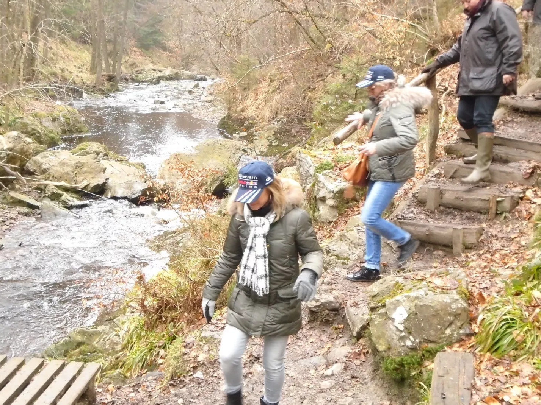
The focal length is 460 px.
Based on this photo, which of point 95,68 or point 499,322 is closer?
point 499,322

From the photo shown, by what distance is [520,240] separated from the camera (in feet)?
14.4

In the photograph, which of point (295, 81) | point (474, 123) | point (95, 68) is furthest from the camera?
point (95, 68)

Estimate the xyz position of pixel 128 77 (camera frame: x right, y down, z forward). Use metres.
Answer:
(-11.26, -9.96, 36.80)

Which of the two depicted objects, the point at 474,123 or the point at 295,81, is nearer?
the point at 474,123

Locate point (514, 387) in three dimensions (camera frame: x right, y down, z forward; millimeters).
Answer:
(1487, 1132, 2783)

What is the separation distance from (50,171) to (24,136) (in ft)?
7.48

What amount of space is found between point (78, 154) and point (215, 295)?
12.9 meters

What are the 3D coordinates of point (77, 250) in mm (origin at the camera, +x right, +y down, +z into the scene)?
(-4075, 1003, 9785)

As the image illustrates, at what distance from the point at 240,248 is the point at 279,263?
36 centimetres

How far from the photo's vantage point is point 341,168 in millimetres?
7738

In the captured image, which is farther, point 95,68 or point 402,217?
point 95,68

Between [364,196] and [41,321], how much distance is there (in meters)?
5.47

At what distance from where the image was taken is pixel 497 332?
3.22 metres

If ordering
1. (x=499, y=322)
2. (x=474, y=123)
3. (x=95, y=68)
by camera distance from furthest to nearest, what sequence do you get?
(x=95, y=68) > (x=474, y=123) > (x=499, y=322)

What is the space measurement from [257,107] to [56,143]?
331 inches

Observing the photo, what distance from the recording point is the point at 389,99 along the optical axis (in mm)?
4060

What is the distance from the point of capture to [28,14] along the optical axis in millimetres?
17130

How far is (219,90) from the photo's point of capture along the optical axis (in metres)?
26.8

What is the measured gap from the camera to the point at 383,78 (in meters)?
4.11

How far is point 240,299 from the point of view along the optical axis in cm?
318

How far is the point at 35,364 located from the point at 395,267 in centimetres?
371

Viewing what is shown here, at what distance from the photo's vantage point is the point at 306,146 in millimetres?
12914
